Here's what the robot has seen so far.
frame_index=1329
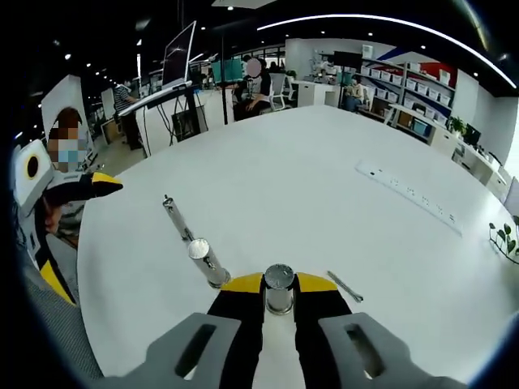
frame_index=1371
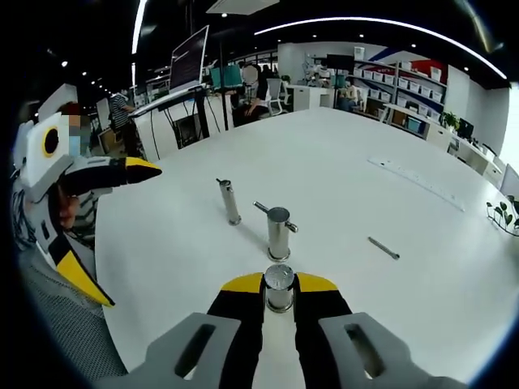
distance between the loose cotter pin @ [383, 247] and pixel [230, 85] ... 182 cm.
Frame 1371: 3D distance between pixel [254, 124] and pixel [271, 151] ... 27 cm.
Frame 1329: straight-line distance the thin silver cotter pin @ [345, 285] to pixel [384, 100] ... 529 cm.
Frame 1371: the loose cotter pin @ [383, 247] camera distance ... 17 cm.
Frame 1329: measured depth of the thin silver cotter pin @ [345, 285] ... 15 cm.
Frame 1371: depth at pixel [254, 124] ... 59 cm.
